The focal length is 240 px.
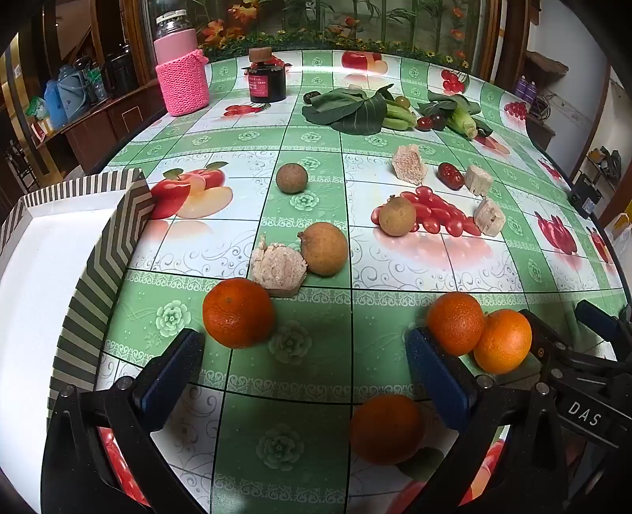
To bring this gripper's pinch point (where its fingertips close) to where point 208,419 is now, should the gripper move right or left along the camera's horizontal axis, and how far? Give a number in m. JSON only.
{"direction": "left", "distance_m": 0.043}

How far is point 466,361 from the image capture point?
0.329 ft

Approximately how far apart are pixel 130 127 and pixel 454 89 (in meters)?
1.417

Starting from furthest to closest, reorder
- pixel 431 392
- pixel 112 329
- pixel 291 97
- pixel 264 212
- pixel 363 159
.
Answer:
pixel 291 97, pixel 363 159, pixel 264 212, pixel 112 329, pixel 431 392

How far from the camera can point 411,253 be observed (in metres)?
0.142

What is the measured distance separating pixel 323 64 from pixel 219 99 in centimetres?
21.1

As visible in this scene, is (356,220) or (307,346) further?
(356,220)

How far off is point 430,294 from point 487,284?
0.161 feet

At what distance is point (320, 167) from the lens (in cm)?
19.6

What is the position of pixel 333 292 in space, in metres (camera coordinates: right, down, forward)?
(0.015, 0.017, 0.128)

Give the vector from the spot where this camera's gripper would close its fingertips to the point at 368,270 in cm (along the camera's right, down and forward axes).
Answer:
(3.7, -2.9, 0.5)

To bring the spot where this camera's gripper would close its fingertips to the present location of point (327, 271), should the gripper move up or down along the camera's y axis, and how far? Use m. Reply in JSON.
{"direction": "up", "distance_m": 0.029}

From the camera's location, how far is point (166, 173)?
20.1 cm

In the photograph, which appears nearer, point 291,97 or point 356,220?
point 356,220

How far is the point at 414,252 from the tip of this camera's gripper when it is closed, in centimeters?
8.0

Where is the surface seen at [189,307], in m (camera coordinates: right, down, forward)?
(-0.063, 0.026, 0.122)

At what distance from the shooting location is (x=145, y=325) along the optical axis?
0.114m

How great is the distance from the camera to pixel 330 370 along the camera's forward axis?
0.340ft

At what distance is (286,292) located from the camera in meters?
0.119

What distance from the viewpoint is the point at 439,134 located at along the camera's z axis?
26.2 centimetres

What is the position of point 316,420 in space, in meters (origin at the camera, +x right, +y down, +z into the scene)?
(0.005, 0.070, 0.089)

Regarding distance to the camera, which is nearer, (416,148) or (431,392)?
(431,392)

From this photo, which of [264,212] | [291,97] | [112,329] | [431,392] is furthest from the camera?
[291,97]

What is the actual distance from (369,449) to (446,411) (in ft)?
0.101

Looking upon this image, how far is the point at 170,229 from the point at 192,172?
73 mm

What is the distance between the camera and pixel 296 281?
11.7 centimetres

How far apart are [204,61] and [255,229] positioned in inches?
12.94
